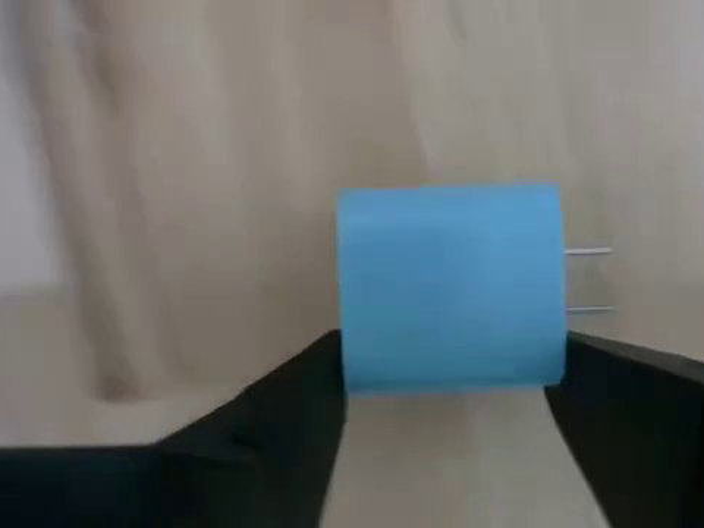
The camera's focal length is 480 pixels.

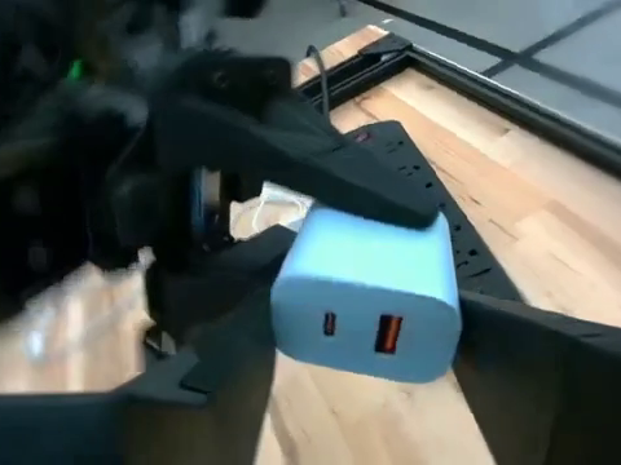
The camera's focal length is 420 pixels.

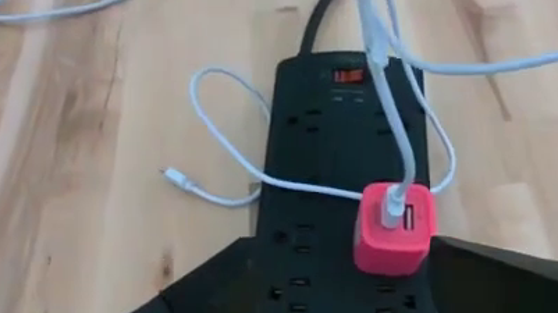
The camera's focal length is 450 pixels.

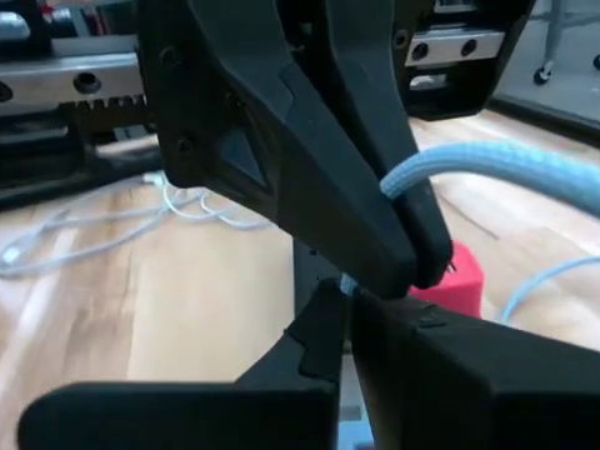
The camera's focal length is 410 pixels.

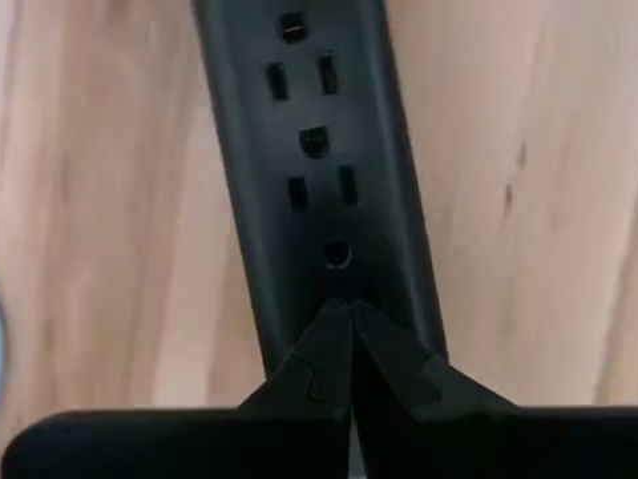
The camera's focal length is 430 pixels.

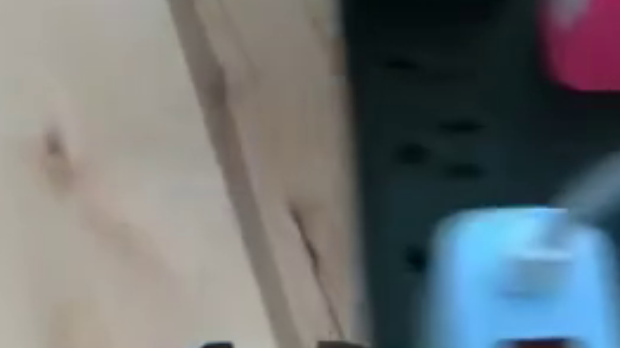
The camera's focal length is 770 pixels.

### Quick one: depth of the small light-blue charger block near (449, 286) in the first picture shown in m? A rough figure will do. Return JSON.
{"result_m": 0.09}

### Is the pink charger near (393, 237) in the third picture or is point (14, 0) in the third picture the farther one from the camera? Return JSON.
{"result": "point (14, 0) in the third picture"}

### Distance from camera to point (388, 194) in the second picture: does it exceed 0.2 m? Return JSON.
{"result": false}

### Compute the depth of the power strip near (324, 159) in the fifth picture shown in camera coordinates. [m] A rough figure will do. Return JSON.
{"result_m": 0.11}

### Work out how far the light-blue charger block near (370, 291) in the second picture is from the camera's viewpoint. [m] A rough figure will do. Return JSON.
{"result_m": 0.09}

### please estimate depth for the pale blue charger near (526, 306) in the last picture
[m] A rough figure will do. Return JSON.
{"result_m": 0.17}

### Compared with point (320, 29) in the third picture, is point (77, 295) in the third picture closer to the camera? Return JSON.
{"result": true}

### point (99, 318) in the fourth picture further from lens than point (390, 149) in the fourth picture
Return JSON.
{"result": true}

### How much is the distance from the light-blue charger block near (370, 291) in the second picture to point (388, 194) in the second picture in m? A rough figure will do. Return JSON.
{"result_m": 0.03}

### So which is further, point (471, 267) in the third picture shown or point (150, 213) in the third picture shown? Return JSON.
{"result": "point (150, 213) in the third picture shown"}

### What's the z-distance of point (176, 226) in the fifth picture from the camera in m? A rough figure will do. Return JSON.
{"result_m": 0.13}

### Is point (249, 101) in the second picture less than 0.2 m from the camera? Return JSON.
{"result": true}

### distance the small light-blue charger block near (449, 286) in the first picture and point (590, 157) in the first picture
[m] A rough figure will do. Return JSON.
{"result_m": 0.06}

